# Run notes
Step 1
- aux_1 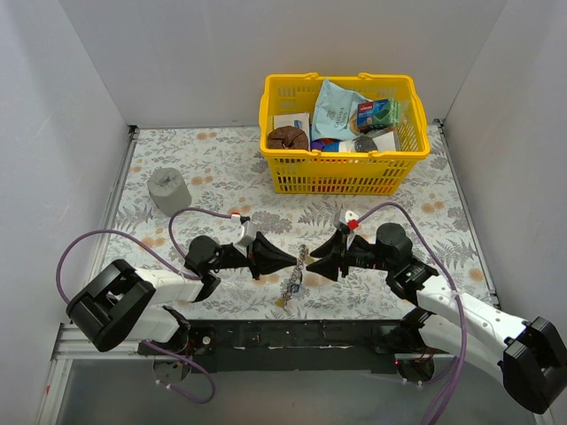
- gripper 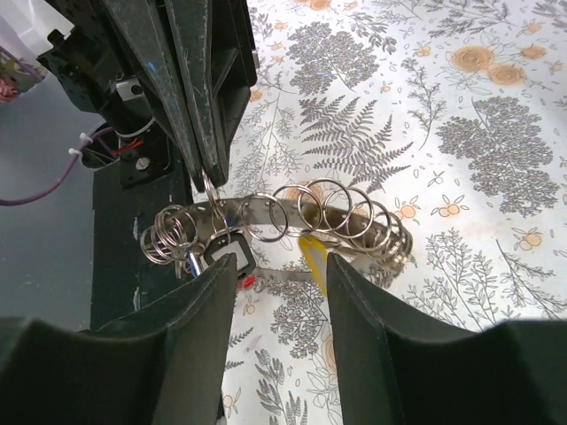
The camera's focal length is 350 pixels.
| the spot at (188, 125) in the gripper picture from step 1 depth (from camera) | 5.4 inches |
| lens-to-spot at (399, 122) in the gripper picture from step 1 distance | 13.9 inches |
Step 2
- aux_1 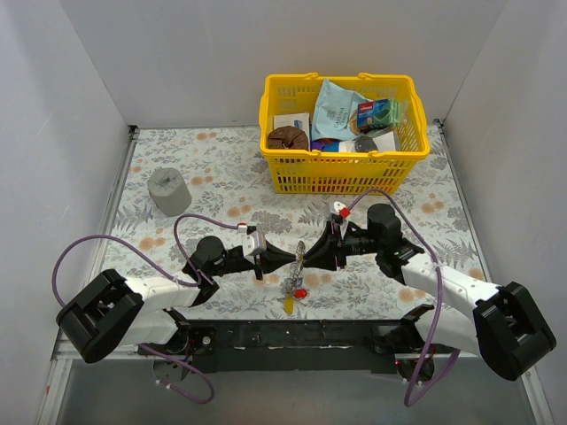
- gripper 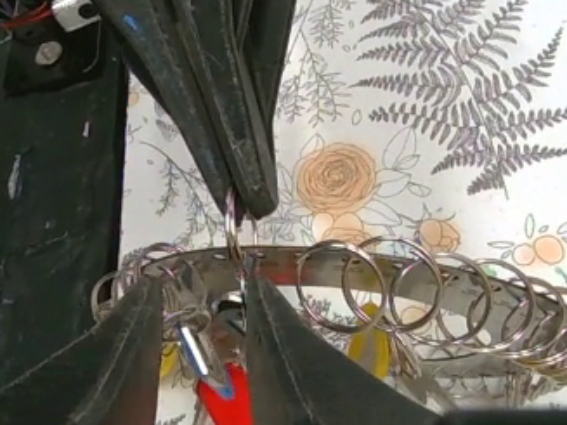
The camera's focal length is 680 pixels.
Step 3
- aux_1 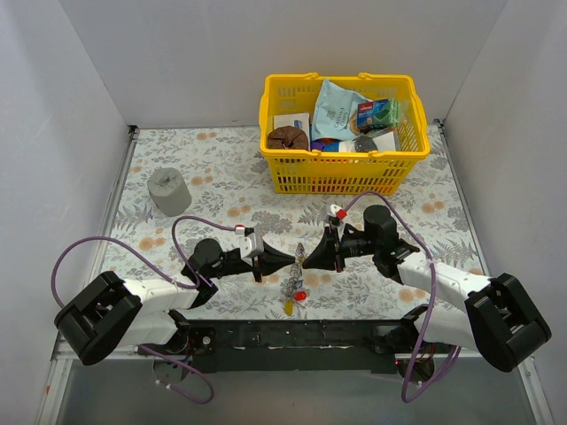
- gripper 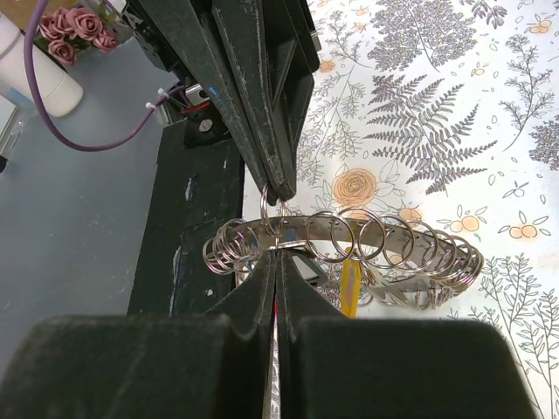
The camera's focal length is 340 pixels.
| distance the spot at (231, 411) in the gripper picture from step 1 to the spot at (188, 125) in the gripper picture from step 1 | 8.9 inches |
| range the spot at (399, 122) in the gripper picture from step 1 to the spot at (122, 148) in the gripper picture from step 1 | 13.5 inches |
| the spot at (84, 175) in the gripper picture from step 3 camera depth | 19.8 inches |
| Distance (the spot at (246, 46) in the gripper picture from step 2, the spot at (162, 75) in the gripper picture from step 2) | 1.3 inches |
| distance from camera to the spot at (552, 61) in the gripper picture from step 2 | 13.1 inches |
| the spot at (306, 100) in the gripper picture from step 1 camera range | 16.1 inches |
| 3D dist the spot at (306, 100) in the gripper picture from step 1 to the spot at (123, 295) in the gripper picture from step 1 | 11.5 inches |
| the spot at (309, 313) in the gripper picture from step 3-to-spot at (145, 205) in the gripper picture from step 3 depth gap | 13.1 inches |
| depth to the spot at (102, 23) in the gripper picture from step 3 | 25.2 inches |
